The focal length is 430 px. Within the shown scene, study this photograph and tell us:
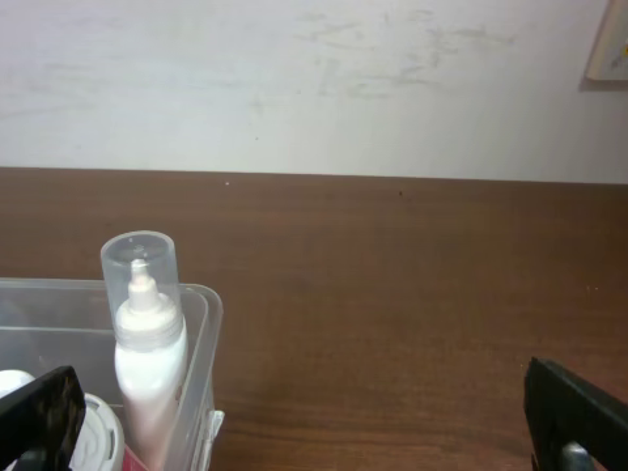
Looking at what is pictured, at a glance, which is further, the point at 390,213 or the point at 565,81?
the point at 565,81

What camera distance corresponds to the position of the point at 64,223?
1.582ft

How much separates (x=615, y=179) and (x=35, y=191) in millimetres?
815

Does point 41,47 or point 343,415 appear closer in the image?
point 343,415

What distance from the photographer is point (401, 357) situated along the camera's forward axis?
327 mm

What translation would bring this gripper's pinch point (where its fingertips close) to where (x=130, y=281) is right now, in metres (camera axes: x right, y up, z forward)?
(-0.069, 0.015, 0.074)

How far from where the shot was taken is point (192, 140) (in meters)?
0.60

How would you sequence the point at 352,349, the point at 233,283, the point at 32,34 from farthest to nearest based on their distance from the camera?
the point at 32,34, the point at 233,283, the point at 352,349

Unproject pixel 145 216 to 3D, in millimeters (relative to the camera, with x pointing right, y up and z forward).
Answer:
(-204, 23, 502)

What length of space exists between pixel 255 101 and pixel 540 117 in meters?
0.39

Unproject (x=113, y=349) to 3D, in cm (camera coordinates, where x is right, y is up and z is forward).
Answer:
(-12.1, -6.9, 24.7)

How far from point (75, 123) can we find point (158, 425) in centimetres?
54.9

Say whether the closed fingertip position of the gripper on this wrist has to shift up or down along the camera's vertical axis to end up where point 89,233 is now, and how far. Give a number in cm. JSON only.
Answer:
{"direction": "up", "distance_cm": 3.7}

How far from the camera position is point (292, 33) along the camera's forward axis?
53.5 centimetres

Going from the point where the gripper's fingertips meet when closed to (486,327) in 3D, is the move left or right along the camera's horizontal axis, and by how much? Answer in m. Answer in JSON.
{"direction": "right", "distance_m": 0.148}

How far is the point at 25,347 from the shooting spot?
0.25 meters

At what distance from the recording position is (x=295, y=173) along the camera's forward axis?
2.061 ft

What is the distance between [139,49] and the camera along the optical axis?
21.29 inches

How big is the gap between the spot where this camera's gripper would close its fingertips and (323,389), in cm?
21.5

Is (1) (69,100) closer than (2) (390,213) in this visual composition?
No

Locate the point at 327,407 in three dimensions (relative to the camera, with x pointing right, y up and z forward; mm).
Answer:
(9, -115, 284)

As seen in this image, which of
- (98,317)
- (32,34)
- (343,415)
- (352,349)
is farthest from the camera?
(32,34)

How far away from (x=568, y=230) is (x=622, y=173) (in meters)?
0.20

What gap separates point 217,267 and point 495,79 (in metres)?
0.43

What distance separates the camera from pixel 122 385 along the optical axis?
0.574 ft

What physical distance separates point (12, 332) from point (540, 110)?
635 millimetres

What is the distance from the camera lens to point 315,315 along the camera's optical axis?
36.4 centimetres
